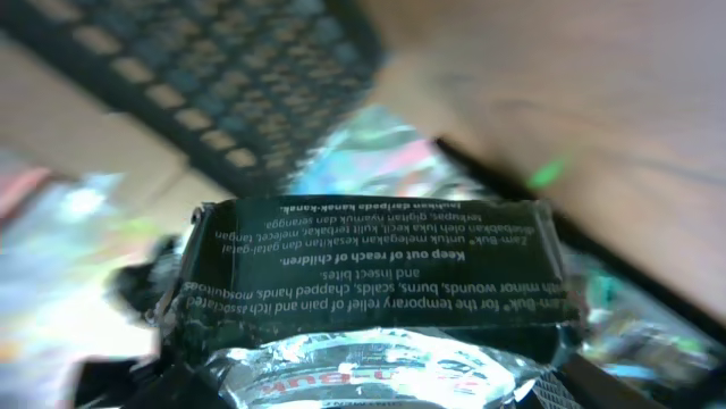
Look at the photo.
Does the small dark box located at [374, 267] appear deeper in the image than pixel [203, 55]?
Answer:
No.
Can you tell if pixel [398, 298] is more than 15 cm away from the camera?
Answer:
No.
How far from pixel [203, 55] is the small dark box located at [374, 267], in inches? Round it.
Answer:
15 in.
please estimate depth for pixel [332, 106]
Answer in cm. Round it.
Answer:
49 cm.
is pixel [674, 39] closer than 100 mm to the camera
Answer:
No.
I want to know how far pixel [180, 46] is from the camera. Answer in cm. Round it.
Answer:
37 cm.
